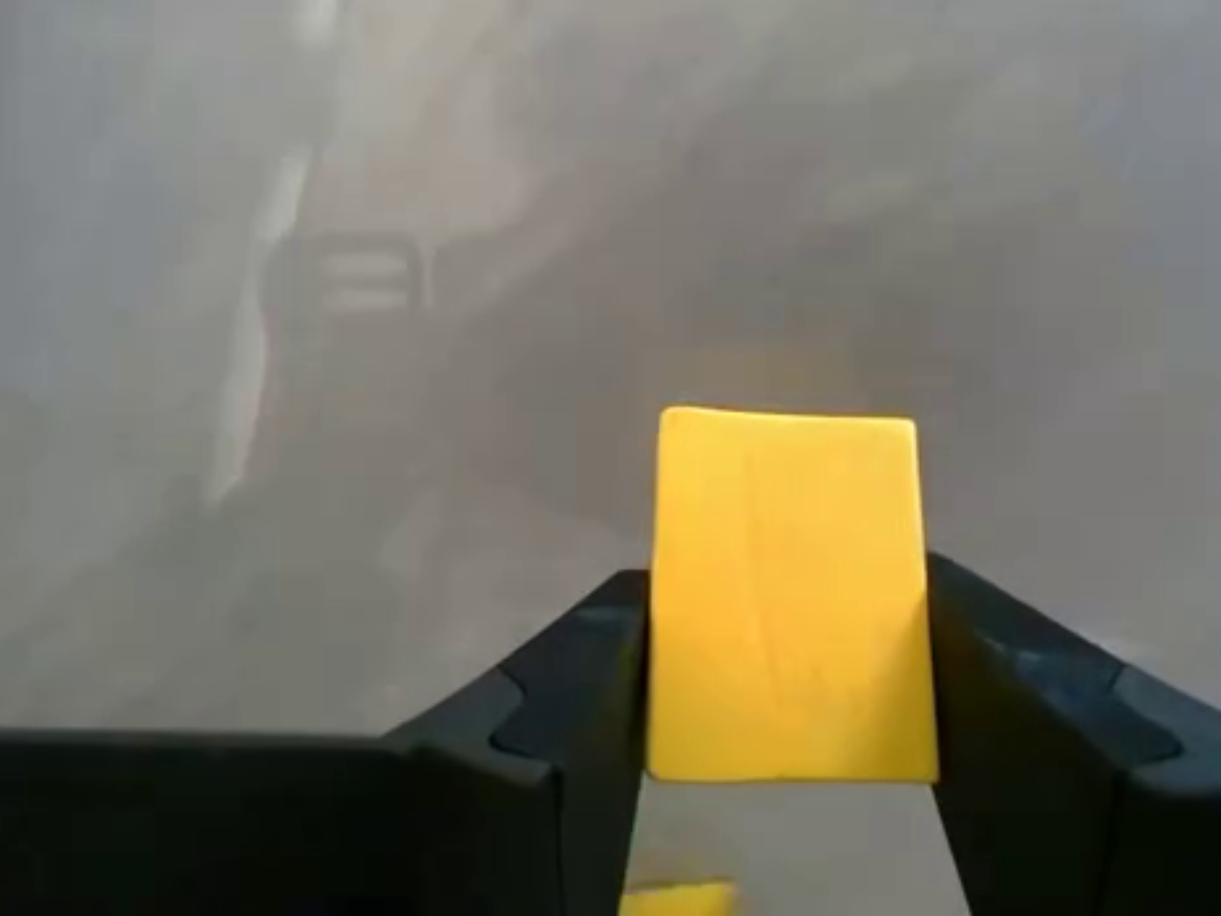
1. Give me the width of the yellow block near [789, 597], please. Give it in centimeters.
2.9 centimeters.
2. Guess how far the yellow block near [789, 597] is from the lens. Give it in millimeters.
88 millimeters.
